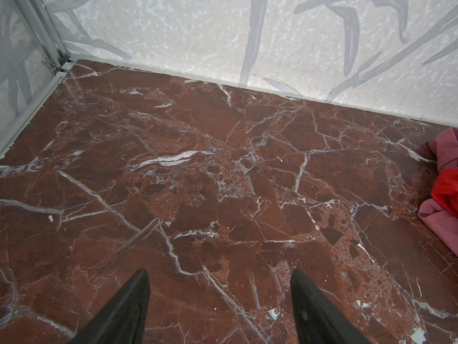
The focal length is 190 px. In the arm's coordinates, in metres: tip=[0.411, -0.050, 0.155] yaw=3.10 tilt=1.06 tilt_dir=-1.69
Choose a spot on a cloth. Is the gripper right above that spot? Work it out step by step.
Cloth: at (445, 228)
Spot straight below the gripper: (201, 297)
Error right in the image ~ 0.353 m
Error up in the image ~ 0.079 m
Image right, in the arm's axes = (cos(yaw), sin(yaw)) = (cos(3.10), sin(3.10)) = (-0.999, 0.042)
Image up, in the arm's axes = (-sin(yaw), cos(yaw)) = (-0.042, -0.999)
Move = error right * image right + error up * image up = 0.353 * (-0.999, 0.042) + 0.079 * (-0.042, -0.999) = (-0.356, -0.064) m
Goal = tip + move = (0.411, -0.050) + (-0.356, -0.064) = (0.055, -0.114) m
Distance to move = sqrt((-0.356)**2 + (-0.064)**2) = 0.362 m
Lined up (within 0.02 m)? 0.362 >= 0.02, so no
